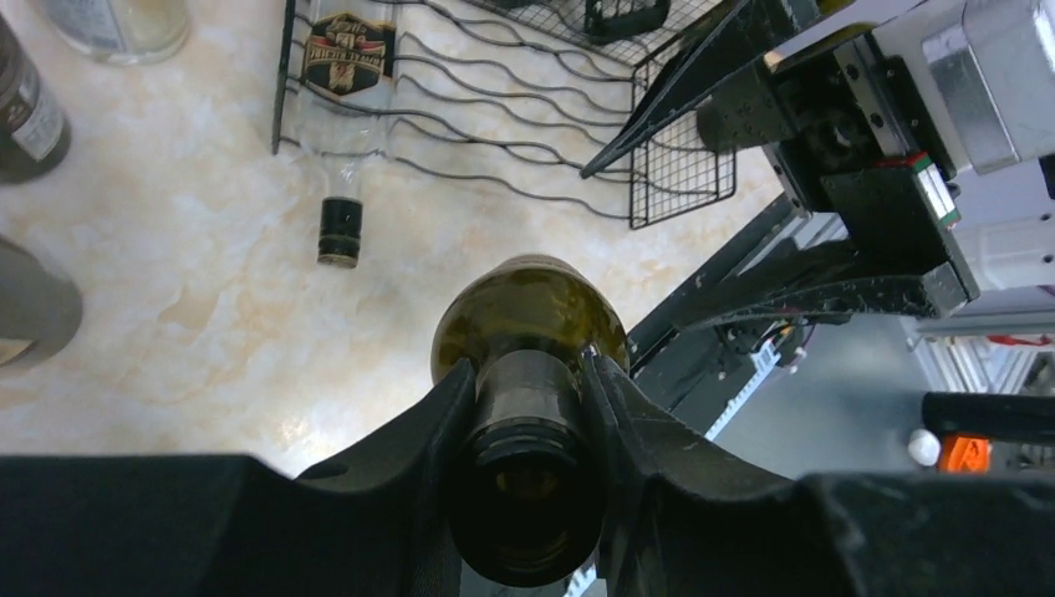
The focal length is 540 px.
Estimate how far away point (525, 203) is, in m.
0.539
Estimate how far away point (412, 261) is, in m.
0.476
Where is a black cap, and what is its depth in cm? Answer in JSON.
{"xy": [342, 210], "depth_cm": 38.8}
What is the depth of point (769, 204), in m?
0.729
